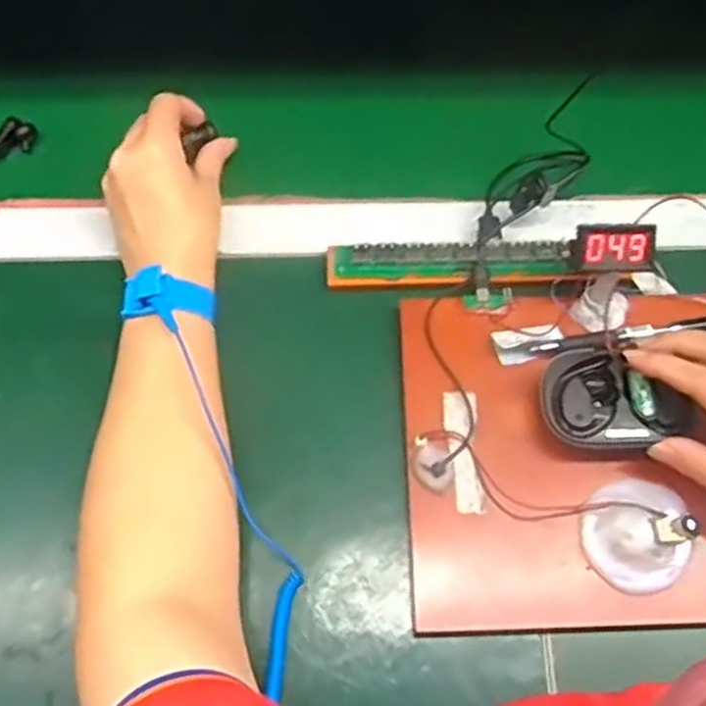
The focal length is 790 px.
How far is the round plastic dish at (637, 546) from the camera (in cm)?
44.5
